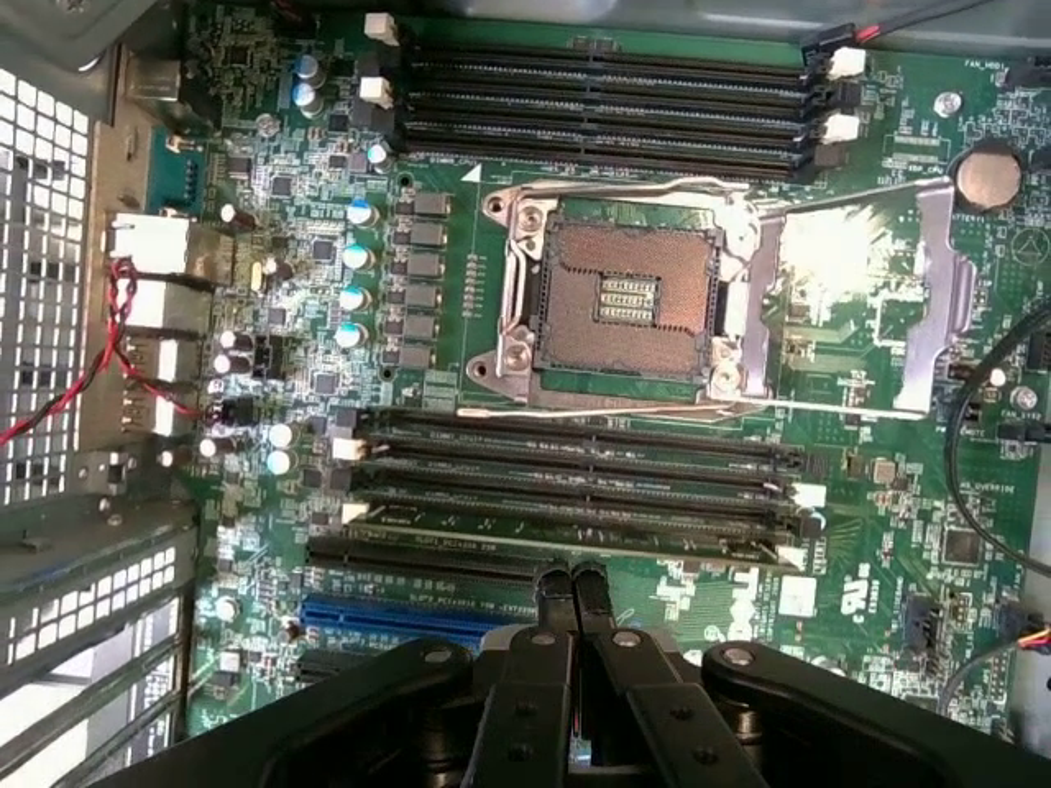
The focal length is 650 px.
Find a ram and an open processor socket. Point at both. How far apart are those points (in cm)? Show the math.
Ram: pixel (575, 529), depth ≈ 22.1 cm
Open processor socket: pixel (633, 304), depth ≈ 21.8 cm
Offset in the image plane ≈ 7.9 cm
Depth offset = 22.1 - 21.8 = 0.3 cm
Straight-line distance = √(offset in the image plane² + depth offset²) = √(7.9² + 0.3²) = 7.9 cm
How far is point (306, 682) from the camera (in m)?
0.22
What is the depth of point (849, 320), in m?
0.22
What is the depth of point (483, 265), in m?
0.22
